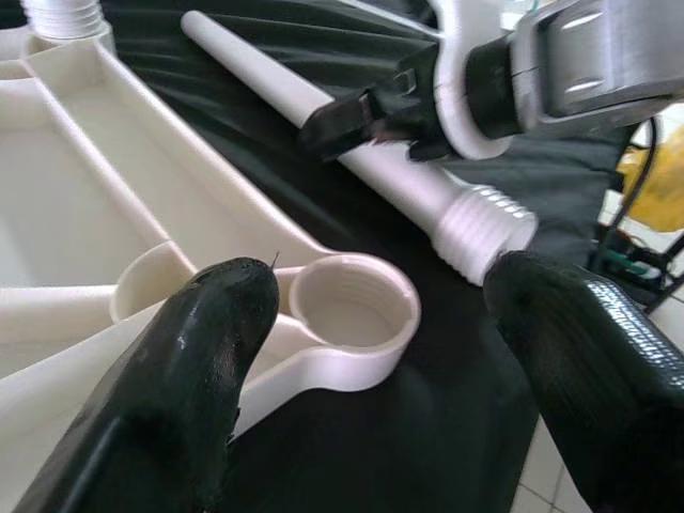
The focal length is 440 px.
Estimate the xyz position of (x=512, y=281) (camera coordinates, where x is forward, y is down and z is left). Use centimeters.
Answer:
(8.9, 0.5, -3.4)

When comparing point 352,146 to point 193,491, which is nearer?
point 193,491

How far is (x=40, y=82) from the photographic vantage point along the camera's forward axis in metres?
0.326

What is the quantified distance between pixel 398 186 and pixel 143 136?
0.686ft

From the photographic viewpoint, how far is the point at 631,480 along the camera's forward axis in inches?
2.39

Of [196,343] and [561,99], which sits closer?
[196,343]

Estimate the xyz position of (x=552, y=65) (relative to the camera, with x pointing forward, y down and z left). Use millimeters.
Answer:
(180, -80, -85)

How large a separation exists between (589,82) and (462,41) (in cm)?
6.6

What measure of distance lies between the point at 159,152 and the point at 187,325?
0.306m

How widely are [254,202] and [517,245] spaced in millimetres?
164

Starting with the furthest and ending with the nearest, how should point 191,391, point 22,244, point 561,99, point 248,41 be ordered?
point 248,41, point 22,244, point 561,99, point 191,391

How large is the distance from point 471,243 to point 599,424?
20.3 cm

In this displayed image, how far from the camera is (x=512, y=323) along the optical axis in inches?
3.53

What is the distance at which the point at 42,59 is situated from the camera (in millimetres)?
352

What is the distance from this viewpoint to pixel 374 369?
0.709 feet

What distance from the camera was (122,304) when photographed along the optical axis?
189 millimetres

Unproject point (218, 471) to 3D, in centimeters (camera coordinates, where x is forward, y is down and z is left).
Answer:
(7.3, 3.5, 2.1)

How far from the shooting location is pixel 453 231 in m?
0.268

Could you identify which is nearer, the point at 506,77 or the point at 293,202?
the point at 506,77

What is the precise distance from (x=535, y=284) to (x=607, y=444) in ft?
0.092

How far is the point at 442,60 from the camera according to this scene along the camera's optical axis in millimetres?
211

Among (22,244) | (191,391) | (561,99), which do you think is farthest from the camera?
(22,244)

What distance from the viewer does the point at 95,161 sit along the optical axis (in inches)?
11.27
